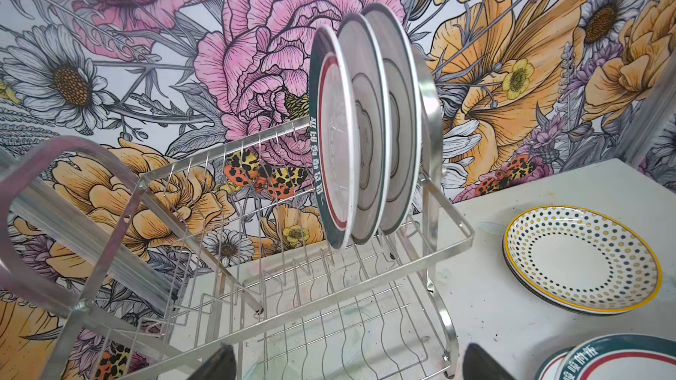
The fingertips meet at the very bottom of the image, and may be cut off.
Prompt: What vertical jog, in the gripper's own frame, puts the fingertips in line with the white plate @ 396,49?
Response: Up by 0.104 m

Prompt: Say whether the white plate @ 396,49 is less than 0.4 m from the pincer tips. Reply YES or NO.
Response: YES

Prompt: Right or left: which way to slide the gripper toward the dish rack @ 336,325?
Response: Left

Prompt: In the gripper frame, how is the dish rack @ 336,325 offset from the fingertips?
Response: Left by 0.024 m / down by 0.305 m / forward by 0.287 m

